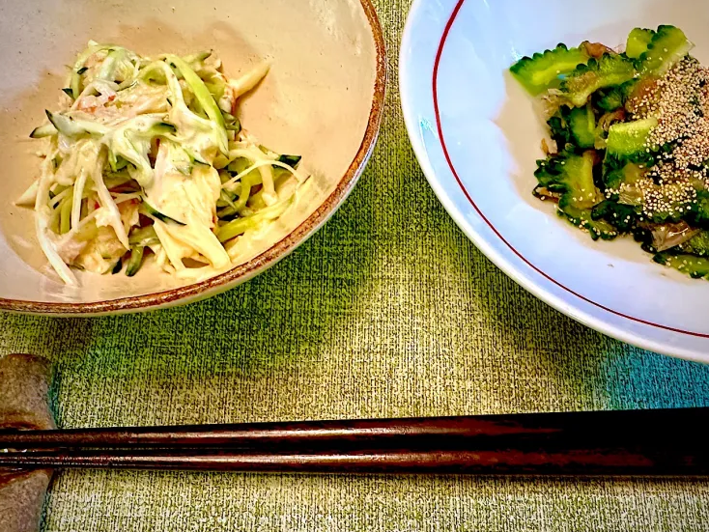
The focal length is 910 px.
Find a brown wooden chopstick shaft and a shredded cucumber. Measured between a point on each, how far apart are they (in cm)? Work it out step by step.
Brown wooden chopstick shaft: pixel (436, 464), depth ≈ 22.8 cm
Shredded cucumber: pixel (154, 167), depth ≈ 25.2 cm
Gap across the image ≈ 10.8 cm
Depth gap = 25.2 - 22.8 = 2.4 cm
Straight-line distance = √(gap across the image² + depth gap²) = √(10.8² + 2.4²) = 11.1 cm
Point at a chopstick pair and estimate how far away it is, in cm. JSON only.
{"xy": [435, 445], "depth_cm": 23.0}
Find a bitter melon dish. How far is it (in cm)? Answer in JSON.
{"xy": [673, 155], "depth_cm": 24.5}
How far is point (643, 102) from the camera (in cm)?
25.2
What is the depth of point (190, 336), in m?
0.256
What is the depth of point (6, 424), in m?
0.240
